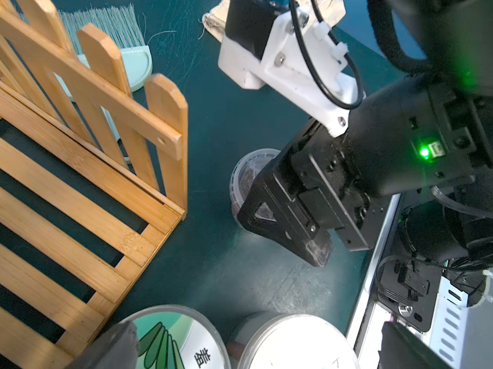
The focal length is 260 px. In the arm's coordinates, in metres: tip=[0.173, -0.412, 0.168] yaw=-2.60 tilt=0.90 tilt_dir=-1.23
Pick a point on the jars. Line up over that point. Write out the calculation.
Jars: pixel (173, 349)
Where the gripper would land: (216, 312)
Gap right in the picture ≈ -0.032 m
Gap up in the picture ≈ -0.015 m
Picture right, in the arm's axes = (cos(yaw), sin(yaw)) = (cos(-2.60), sin(-2.60)) = (-0.857, -0.516)
Picture up, in the arm's axes = (-sin(yaw), cos(yaw)) = (0.516, -0.857)
Move = gap right · picture right + gap up · picture up = -0.032 · (-0.857, -0.516) + (-0.015) · (0.516, -0.857) = (0.020, 0.029) m
New position = tip + move = (0.173, -0.412) + (0.020, 0.029) = (0.193, -0.383) m
Distance to move = √(0.020² + 0.029²) = 0.035 m
Lined up already (within 0.02 m)? 0.035 ≥ 0.02, so no
